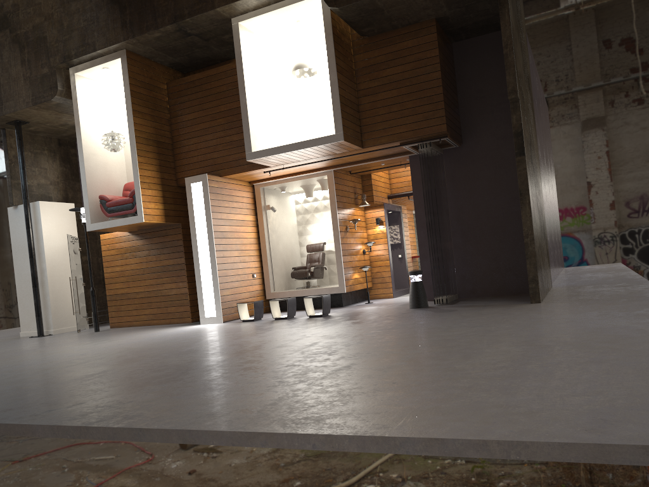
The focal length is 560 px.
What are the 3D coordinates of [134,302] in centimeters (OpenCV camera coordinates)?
(-444, 73, 1314)

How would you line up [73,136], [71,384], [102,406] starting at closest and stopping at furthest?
[102,406] < [71,384] < [73,136]

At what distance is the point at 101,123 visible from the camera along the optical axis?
41.2 feet

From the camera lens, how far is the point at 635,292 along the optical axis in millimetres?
8989

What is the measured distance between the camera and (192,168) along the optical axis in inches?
482

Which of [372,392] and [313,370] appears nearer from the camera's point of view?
[372,392]

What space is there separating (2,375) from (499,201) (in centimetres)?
880

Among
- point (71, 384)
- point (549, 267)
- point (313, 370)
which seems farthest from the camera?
point (549, 267)

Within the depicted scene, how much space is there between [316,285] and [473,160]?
5212 mm

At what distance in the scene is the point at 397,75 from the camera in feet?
33.5

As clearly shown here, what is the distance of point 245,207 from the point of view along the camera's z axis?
12.7 metres

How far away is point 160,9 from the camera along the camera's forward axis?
34.9 ft

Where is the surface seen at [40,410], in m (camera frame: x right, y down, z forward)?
(-2.31, 1.13, 4.55)

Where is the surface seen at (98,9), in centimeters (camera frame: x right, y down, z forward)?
(-454, -526, 1128)

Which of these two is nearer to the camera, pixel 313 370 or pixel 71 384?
pixel 313 370

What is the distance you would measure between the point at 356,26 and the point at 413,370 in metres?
7.38

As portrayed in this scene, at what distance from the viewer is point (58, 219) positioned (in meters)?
13.8

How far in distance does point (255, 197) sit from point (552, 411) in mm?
10711

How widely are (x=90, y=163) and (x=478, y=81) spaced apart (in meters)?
8.28

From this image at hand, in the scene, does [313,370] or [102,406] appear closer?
[102,406]

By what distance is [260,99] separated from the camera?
36.0 feet

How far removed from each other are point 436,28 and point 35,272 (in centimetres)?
1034

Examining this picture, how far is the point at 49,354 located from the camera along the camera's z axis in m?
8.98
